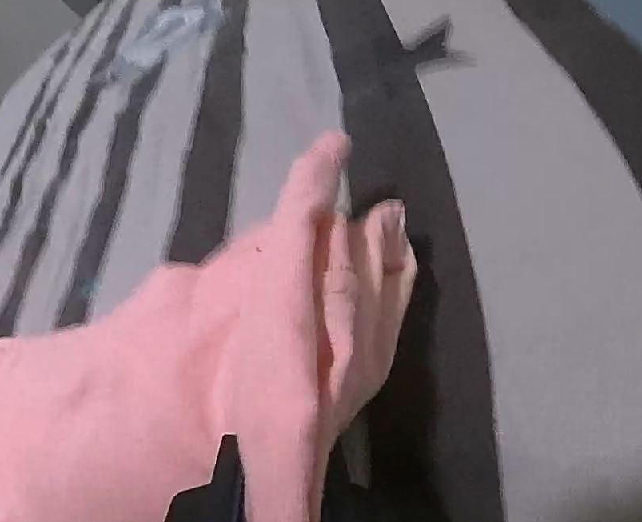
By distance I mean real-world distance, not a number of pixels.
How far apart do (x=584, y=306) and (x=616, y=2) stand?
0.168 metres

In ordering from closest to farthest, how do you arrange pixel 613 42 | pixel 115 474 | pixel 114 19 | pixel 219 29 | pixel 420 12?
pixel 115 474
pixel 613 42
pixel 420 12
pixel 219 29
pixel 114 19

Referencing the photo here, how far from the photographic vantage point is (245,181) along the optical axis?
241 mm

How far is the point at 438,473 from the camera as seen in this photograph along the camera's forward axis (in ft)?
0.403

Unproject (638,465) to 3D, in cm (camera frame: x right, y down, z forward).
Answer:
(8.0, 4.7, 9.6)

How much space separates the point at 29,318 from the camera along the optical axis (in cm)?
29.4

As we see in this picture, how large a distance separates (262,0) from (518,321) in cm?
35.5

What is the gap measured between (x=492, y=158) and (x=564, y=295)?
0.062m

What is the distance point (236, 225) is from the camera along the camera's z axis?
0.741ft

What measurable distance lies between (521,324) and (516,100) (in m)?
0.097

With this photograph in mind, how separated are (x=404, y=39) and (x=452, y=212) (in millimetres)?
125

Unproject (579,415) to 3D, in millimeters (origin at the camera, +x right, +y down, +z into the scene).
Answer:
(68, 38, 112)

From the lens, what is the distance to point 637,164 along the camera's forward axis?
139 mm

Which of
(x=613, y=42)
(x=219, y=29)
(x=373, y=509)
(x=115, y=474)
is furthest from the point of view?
(x=219, y=29)

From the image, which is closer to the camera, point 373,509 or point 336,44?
point 373,509

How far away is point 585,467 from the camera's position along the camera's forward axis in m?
0.104

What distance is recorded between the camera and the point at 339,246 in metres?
0.136

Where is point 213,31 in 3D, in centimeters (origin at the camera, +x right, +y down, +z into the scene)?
(-8.8, -20.2, 39.1)

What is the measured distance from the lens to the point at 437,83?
0.209m

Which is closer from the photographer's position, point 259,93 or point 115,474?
point 115,474

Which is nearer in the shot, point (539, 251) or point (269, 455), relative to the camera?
point (269, 455)

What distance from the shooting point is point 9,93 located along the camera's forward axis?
3.000 feet

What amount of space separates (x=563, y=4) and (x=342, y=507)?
0.241 metres
